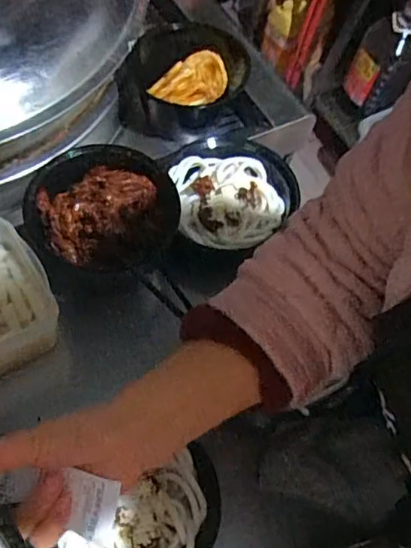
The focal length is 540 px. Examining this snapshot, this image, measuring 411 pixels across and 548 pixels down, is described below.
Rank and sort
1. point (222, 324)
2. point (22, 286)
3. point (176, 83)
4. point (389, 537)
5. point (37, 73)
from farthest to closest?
point (176, 83)
point (37, 73)
point (22, 286)
point (389, 537)
point (222, 324)

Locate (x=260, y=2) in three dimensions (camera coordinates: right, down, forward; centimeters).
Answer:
(18.8, -101.6, 224.8)

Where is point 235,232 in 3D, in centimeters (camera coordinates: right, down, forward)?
(3.2, -4.8, 68.4)

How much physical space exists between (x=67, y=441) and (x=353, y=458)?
339mm

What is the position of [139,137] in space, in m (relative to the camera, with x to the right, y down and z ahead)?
(-0.107, -0.209, 0.871)

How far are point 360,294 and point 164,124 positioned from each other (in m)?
0.591

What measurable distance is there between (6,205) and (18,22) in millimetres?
233

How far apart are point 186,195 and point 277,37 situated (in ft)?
5.277

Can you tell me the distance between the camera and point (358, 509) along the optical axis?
550mm

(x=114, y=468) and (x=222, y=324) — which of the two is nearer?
(x=114, y=468)

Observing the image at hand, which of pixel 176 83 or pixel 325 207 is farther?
pixel 176 83

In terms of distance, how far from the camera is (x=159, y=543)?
0.471 m

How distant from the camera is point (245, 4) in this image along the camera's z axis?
8.808ft

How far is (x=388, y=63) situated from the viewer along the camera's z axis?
178.4 cm

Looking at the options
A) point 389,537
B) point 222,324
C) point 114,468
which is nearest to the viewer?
point 114,468

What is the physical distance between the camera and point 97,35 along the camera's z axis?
0.731 metres

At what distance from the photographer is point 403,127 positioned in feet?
1.063

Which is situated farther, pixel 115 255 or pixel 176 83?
pixel 176 83

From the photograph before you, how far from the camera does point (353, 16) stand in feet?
5.929

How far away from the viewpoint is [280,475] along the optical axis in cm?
55.7

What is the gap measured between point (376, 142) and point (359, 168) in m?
0.018

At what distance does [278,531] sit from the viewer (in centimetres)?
53.9

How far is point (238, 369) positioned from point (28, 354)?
0.277 metres
